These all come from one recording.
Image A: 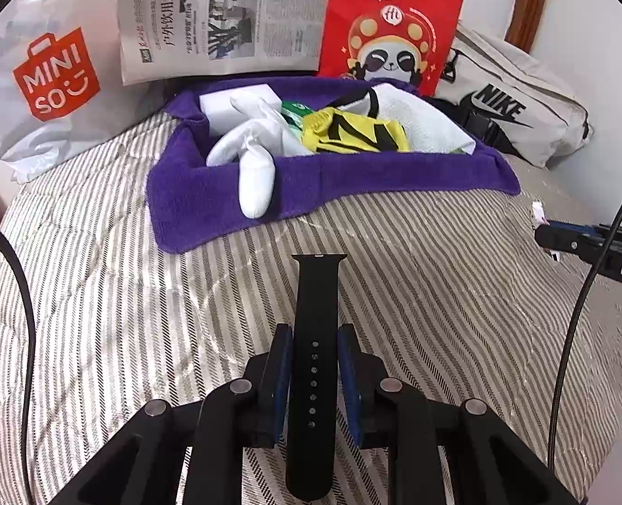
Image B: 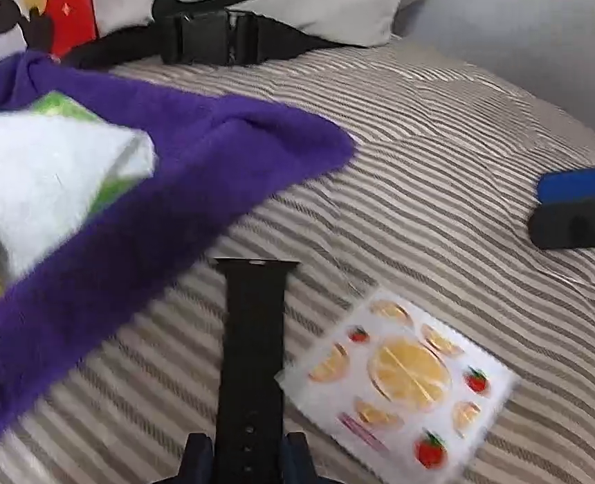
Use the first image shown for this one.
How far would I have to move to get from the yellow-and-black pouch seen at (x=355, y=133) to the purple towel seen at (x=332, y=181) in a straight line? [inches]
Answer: Close to 3.2 in.
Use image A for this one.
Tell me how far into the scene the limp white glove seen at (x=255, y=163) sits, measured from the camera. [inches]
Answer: Roughly 6.8 in from the viewpoint.
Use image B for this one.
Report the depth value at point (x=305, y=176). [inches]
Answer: It's roughly 8.1 in from the lens.
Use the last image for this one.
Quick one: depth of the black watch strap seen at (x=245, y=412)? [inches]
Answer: About 4.8 in from the camera.
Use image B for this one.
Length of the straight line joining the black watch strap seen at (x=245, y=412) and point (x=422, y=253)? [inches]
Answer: Just about 4.1 in.
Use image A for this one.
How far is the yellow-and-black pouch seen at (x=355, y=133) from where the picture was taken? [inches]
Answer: The yellow-and-black pouch seen at (x=355, y=133) sits about 10.0 in away.
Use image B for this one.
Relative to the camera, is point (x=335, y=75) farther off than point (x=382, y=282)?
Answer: yes
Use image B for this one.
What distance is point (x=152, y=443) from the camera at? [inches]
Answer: I'd estimate 4.5 in.
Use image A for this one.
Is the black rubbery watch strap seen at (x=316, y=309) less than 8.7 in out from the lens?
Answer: yes
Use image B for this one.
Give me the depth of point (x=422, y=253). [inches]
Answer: Around 7.2 in.
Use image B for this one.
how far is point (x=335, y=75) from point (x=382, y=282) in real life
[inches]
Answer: My estimate is 8.0 in.
